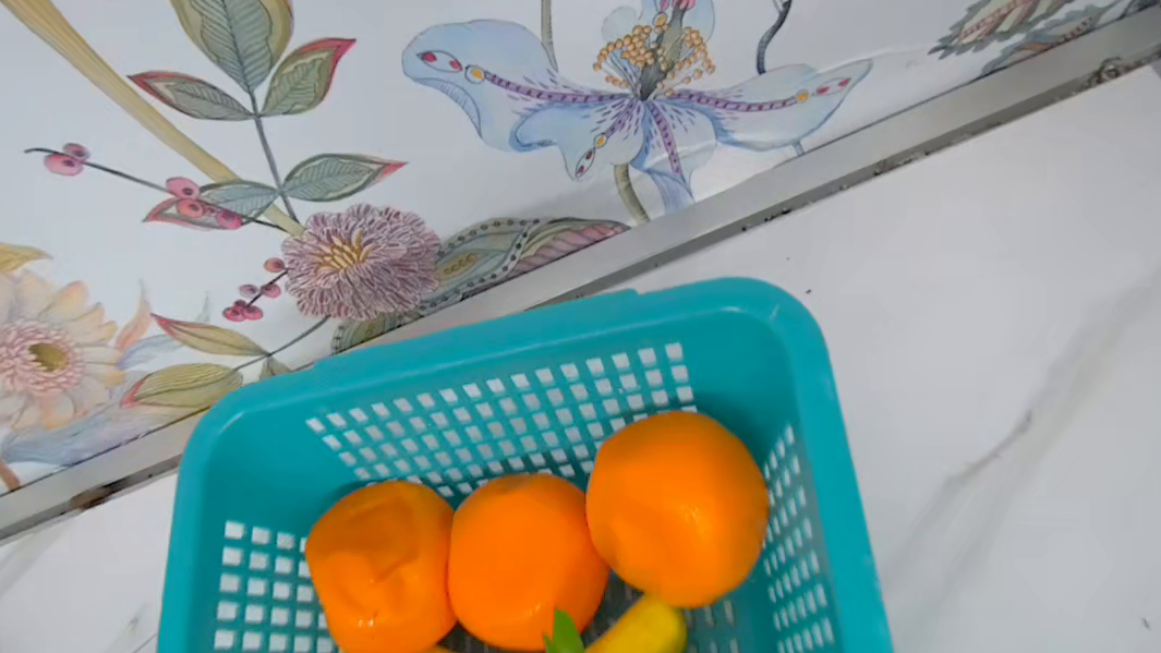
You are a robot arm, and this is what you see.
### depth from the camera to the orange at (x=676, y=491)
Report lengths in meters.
0.276 meters

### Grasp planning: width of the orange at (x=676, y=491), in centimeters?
7.1 centimeters

